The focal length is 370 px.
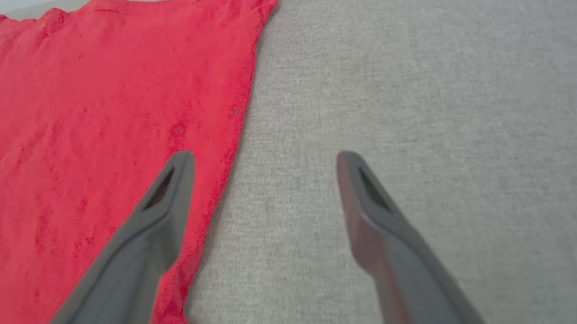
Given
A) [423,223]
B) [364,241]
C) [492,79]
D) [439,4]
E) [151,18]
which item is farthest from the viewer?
[151,18]

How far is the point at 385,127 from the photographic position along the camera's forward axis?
0.22 m

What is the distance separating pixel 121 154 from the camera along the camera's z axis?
0.764 ft

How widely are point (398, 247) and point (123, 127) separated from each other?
222 millimetres

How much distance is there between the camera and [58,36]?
0.33 meters

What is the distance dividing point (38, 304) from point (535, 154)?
278 mm

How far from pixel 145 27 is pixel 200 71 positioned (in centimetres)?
9.6

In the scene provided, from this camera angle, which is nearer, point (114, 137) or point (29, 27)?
point (114, 137)

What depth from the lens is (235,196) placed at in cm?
20.5

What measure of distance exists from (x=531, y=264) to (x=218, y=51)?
233 millimetres

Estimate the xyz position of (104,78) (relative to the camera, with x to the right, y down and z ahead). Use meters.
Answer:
(-0.150, -0.068, 0.280)

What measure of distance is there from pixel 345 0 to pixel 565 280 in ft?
0.77

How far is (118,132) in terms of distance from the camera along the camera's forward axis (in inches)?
9.57

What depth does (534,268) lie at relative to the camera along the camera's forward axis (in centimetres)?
17.0

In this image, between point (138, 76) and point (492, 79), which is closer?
point (492, 79)

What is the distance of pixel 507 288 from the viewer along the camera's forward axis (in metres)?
0.17

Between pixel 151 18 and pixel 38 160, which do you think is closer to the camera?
pixel 38 160

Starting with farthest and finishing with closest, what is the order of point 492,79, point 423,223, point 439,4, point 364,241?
point 439,4 → point 492,79 → point 423,223 → point 364,241

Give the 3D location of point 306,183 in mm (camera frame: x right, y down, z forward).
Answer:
(10, 12, 204)

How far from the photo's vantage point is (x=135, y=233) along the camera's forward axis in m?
0.07

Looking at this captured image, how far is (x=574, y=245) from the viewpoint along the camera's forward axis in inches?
6.81

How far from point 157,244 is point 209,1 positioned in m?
0.29

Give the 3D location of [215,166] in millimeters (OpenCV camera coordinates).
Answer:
(-44, 2, 214)
